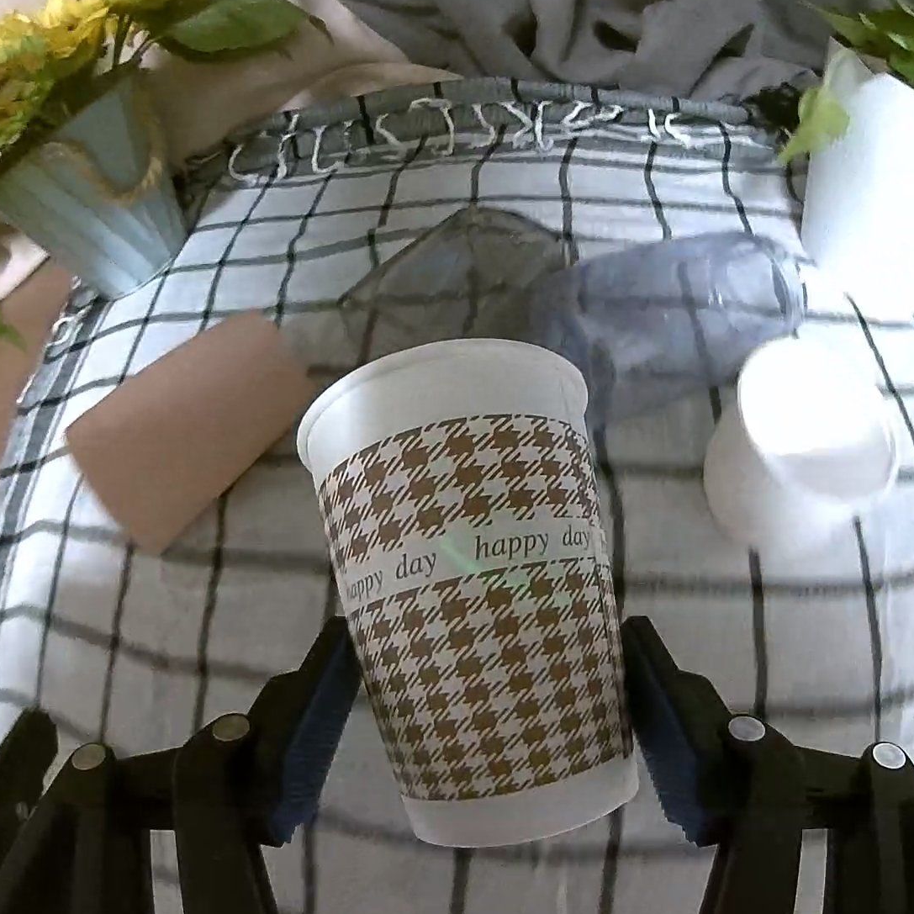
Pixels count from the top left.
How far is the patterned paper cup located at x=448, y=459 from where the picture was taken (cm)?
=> 8.5
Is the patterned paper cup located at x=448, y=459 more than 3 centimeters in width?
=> Yes
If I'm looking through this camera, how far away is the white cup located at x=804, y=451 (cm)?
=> 17.0
